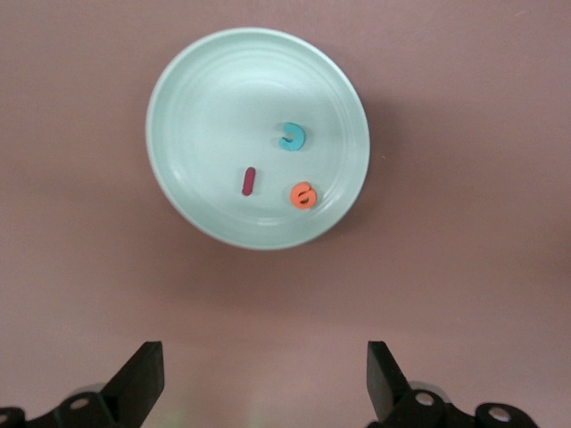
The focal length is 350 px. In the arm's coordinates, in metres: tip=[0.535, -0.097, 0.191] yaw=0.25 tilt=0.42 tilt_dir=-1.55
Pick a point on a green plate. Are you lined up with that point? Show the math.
Green plate: at (179, 89)
Spot straight below the gripper: (296, 187)
Gap right in the image ≈ -0.098 m
Gap up in the image ≈ 0.091 m
Image right, in the arm's axes = (cos(yaw), sin(yaw)) = (cos(0.25), sin(0.25)) = (0.969, 0.247)
Image up, in the arm's axes = (-sin(yaw), cos(yaw)) = (-0.247, 0.969)
Move = gap right * image right + gap up * image up = -0.098 * (0.969, 0.247) + 0.091 * (-0.247, 0.969) = (-0.117, 0.064) m
Goal = tip + move = (0.535, -0.097) + (-0.117, 0.064) = (0.418, -0.033) m
Distance to move = sqrt((-0.117)^2 + 0.064^2) = 0.133 m
Lined up (within 0.02 m)? 0.133 >= 0.02, so no
